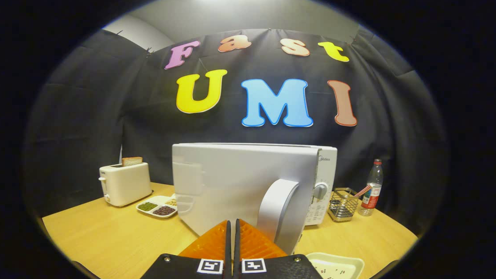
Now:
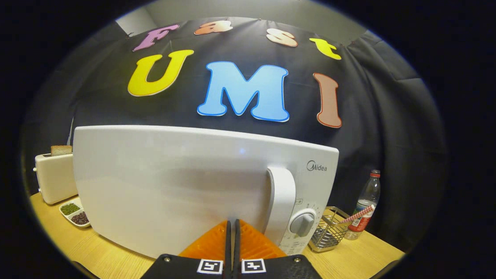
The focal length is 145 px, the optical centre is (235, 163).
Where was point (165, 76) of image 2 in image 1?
[210, 95]
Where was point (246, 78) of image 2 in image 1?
[275, 93]
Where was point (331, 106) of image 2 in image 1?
[346, 108]
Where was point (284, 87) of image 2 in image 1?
[306, 97]
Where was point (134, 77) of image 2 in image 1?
[180, 96]
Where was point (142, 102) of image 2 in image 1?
[193, 118]
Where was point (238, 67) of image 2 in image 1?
[266, 83]
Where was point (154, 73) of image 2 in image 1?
[198, 92]
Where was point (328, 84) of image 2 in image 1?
[341, 88]
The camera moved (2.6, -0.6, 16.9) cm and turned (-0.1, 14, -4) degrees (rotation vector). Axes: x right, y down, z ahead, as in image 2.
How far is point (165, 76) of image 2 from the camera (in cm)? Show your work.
Same point in image 1: (210, 95)
Lens distortion: too large to triangulate
Depth ≈ 44.9 cm
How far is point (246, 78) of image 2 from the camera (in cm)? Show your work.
Same point in image 1: (275, 93)
Lens distortion: too large to triangulate
Depth ≈ 46.3 cm
